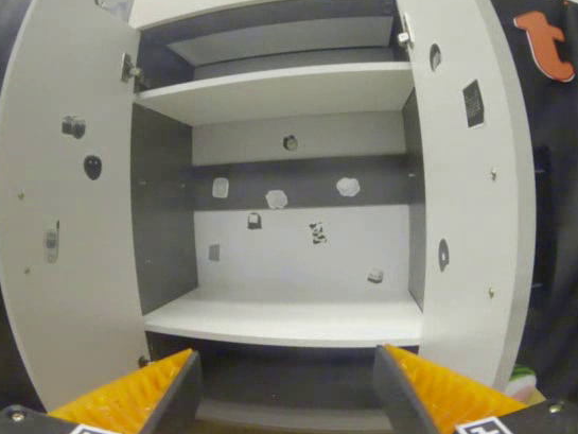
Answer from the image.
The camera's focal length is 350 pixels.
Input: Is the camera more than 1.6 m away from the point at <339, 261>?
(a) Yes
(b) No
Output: b
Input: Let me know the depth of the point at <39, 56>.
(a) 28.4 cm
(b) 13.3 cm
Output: a
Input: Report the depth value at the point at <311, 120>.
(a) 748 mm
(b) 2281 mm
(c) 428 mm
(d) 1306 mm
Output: a
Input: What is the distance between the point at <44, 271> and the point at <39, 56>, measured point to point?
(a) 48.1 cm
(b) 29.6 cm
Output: b
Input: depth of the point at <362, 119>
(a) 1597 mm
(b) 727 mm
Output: b
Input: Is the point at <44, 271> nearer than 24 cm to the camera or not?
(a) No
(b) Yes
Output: a
